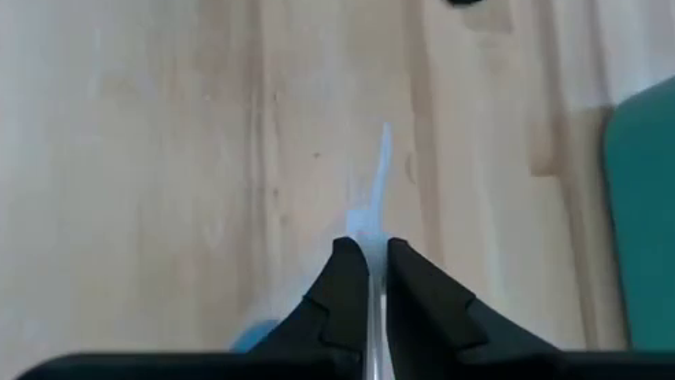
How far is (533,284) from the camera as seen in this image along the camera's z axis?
0.294m

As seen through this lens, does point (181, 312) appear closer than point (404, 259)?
No

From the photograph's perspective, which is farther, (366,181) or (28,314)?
(366,181)

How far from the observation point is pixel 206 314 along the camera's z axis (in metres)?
0.222

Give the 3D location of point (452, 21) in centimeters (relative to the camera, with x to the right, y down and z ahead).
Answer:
(7.6, -11.3, 29.8)

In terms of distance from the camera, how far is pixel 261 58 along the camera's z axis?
0.249m

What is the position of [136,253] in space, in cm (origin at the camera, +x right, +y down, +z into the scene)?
(-9.8, 3.1, 21.5)

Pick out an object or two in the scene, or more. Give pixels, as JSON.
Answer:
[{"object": "clear bag", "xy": [377, 180]}]

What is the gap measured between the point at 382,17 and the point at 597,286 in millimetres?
237

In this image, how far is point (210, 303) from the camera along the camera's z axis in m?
0.224

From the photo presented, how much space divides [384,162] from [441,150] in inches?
1.61

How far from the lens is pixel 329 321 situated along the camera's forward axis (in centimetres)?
6.6

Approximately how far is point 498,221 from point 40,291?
0.259 m

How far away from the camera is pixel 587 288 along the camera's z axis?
12.20 inches

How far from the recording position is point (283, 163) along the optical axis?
0.806ft

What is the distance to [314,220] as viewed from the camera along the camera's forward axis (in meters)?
0.248

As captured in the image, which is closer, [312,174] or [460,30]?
[312,174]

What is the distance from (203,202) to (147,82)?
0.067m
